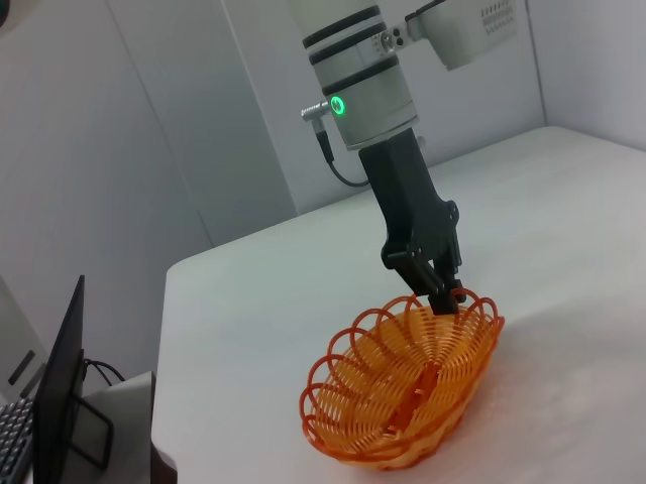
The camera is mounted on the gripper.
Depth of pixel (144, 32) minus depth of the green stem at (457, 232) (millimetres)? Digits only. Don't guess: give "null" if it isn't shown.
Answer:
null
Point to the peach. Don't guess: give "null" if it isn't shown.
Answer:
null
At what distance from the camera does pixel (437, 348) appear (millimetres)? Digits only.
Answer:
489
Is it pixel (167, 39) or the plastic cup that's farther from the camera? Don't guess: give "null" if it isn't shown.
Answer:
null
Ranking pixel (215, 364) and the dark monitor by distance from the camera, which comes out farther? Don't guess: give "null" if it isn't shown.
Answer:
dark monitor
What's the range from the camera to pixel (35, 73) (millimetres)? Digits only.
Answer:
1135
